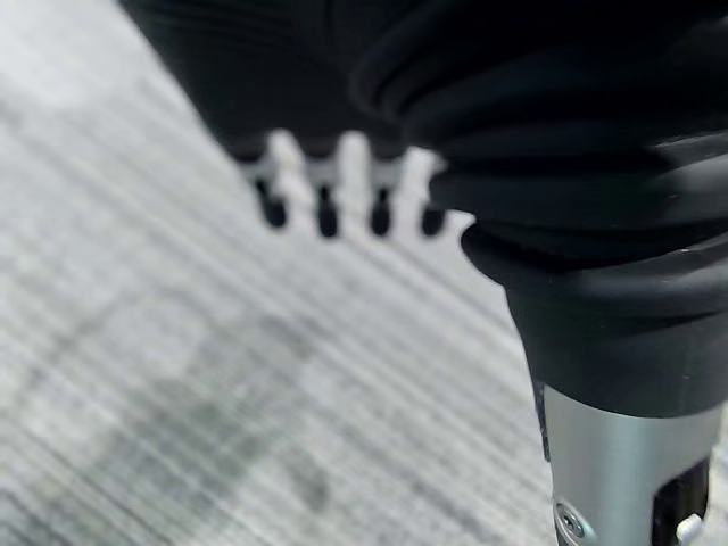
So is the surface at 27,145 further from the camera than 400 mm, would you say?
no
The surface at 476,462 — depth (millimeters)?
Estimated at 240 mm.
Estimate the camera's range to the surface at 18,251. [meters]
It's roughly 0.216 m from the lens.
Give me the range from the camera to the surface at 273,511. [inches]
Roughly 7.7 in.
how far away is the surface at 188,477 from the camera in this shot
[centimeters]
About 18.9 cm from the camera.
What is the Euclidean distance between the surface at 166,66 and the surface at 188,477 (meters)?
approx 0.191 m
